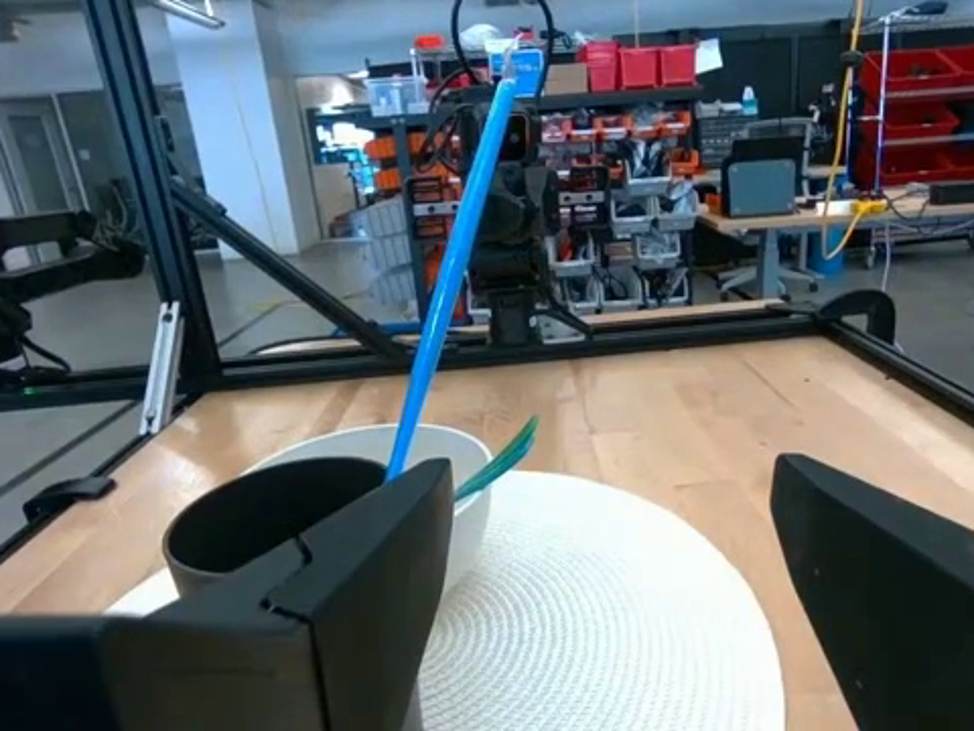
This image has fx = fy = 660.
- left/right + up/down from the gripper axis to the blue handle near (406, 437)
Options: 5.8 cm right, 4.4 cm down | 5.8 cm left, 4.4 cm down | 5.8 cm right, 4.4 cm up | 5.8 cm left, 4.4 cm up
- 5.8 cm left, 4.4 cm down
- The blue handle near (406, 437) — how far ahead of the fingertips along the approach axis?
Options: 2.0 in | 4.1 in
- 4.1 in
